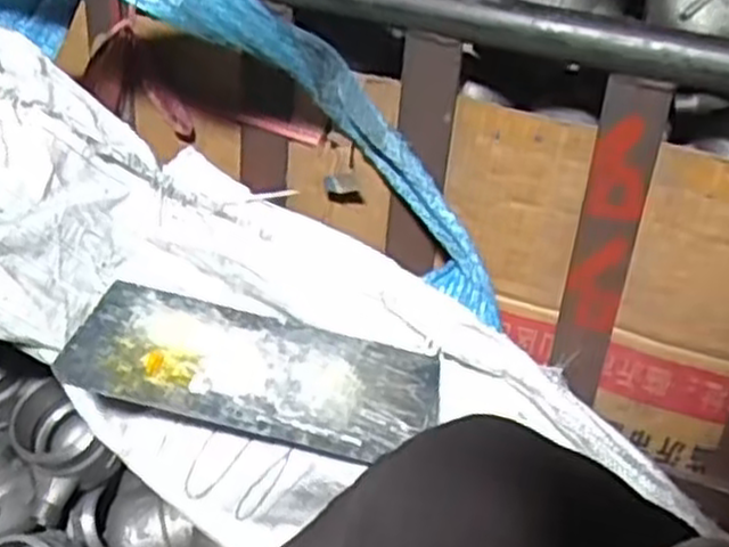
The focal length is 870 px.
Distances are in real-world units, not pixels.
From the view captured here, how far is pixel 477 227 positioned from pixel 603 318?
0.372 feet

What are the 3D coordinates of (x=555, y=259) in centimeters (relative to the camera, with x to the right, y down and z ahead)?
(13.8, -1.0, 63.4)

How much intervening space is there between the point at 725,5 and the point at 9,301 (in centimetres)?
50.1

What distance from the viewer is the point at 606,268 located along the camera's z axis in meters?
0.61

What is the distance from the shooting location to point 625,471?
0.55 m

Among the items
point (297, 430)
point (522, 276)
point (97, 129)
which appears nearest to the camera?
point (297, 430)

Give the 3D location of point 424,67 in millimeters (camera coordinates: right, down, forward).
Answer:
(40, -138, 584)

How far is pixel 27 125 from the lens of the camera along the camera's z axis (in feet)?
1.88

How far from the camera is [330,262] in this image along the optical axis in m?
0.60

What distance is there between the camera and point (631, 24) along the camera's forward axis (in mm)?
517

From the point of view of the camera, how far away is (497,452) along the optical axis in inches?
18.04

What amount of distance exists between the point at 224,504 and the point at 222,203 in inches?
8.11

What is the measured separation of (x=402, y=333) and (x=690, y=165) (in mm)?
218

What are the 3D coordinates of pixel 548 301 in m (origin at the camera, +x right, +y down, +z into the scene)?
(0.138, 0.021, 0.657)

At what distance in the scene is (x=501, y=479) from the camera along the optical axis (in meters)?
0.45

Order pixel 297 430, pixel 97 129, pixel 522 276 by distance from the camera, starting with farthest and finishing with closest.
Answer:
1. pixel 522 276
2. pixel 97 129
3. pixel 297 430

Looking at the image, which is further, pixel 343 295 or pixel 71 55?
pixel 71 55

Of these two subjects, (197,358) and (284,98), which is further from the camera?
(284,98)

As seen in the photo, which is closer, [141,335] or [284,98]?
[141,335]

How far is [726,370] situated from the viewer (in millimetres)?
637

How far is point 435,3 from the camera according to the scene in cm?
55.1

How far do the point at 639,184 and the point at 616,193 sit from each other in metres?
0.02

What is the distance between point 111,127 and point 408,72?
0.21 meters
